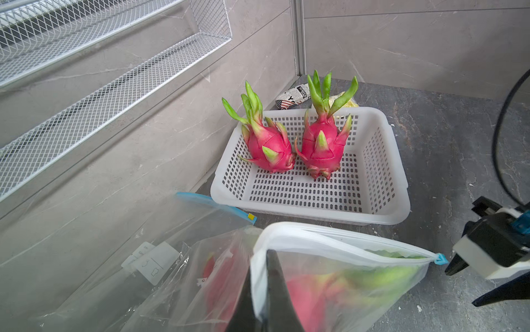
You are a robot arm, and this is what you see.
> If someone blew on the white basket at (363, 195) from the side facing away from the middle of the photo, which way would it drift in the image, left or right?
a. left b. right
a. left
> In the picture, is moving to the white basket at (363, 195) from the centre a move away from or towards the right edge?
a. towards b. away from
a. towards
